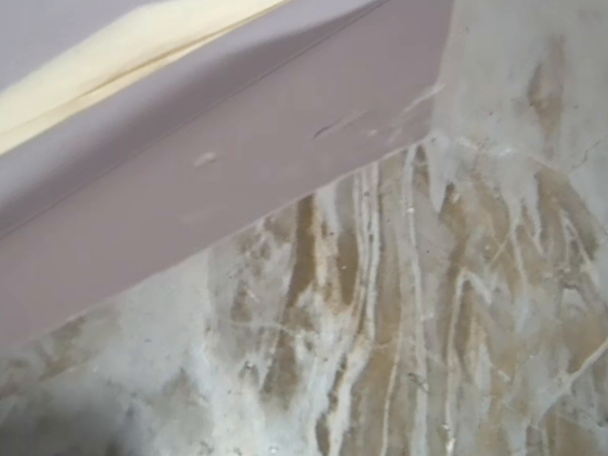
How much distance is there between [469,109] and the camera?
0.686ft

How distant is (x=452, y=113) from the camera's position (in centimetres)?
20.2

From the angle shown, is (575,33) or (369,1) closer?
(369,1)

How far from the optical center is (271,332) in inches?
5.26

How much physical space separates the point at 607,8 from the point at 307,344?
0.27m

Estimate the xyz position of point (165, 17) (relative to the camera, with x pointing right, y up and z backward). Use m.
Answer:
(-0.036, 0.050, -0.128)

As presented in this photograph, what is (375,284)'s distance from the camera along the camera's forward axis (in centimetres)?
16.1

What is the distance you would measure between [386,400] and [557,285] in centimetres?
10.2

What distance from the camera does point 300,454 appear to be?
0.437 ft

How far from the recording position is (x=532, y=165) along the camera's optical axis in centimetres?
23.1

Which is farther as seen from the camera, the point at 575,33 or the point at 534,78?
the point at 575,33

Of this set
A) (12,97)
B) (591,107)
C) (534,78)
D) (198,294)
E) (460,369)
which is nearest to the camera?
(12,97)

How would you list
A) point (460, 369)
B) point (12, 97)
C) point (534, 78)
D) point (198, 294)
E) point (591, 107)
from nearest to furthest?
point (12, 97) → point (198, 294) → point (460, 369) → point (534, 78) → point (591, 107)

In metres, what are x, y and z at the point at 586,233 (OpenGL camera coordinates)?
(0.112, -0.001, -0.248)

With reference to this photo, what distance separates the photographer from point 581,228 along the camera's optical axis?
24.5 cm

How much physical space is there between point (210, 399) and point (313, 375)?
31 millimetres

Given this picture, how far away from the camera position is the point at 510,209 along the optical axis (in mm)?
214

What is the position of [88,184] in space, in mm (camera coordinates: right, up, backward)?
(-47, 9, -107)

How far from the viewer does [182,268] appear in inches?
4.70

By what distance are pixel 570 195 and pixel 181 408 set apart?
19.3cm

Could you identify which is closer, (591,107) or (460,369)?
(460,369)

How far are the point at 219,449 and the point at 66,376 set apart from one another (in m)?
0.04

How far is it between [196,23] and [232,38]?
1.1cm
